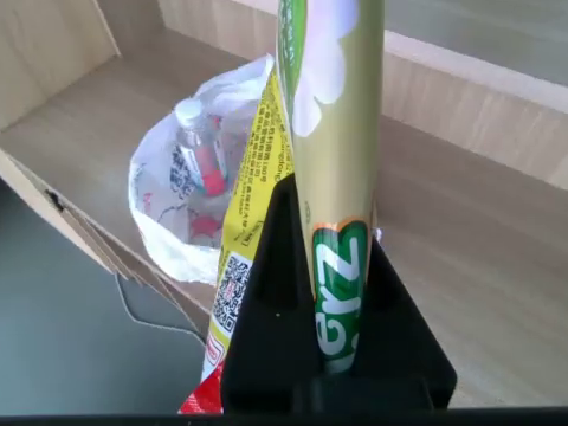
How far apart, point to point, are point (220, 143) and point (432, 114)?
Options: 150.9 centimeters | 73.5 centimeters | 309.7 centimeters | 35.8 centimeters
35.8 centimeters
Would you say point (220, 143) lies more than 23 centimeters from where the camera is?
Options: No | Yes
Yes
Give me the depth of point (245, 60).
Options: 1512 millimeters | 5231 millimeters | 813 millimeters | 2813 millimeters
813 millimeters
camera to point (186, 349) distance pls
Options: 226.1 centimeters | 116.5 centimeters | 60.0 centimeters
116.5 centimeters
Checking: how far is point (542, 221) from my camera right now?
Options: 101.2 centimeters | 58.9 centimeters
58.9 centimeters
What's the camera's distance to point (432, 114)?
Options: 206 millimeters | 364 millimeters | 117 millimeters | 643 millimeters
643 millimeters
